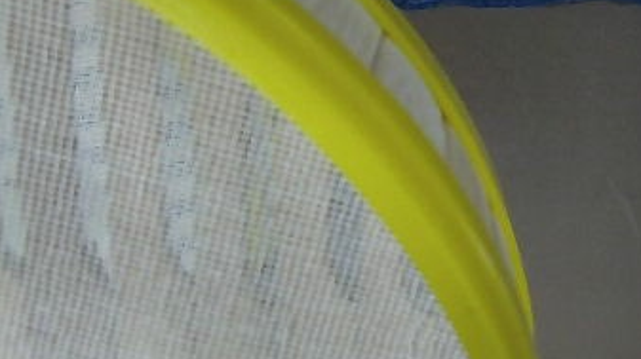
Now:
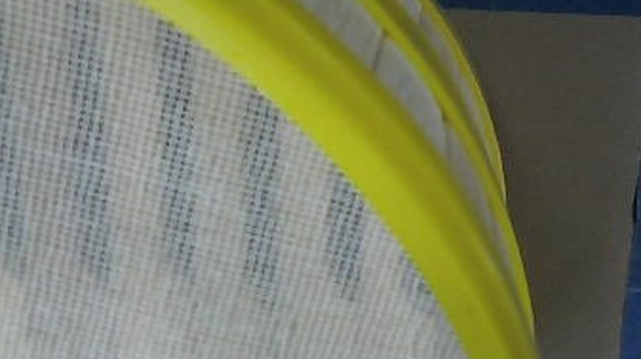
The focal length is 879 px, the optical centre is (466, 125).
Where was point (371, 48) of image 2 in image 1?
moved
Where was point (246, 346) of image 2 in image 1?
moved
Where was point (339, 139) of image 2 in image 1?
moved
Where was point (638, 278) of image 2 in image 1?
hidden
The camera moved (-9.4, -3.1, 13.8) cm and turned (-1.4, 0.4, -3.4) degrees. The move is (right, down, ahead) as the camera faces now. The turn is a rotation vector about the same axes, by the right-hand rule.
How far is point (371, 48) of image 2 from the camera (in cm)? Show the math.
Same point in image 1: it moved, so can't triangulate
Depth by eye ≈ 11.8 cm
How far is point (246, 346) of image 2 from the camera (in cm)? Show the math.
Same point in image 1: it moved, so can't triangulate
Depth by eye ≈ 16.1 cm
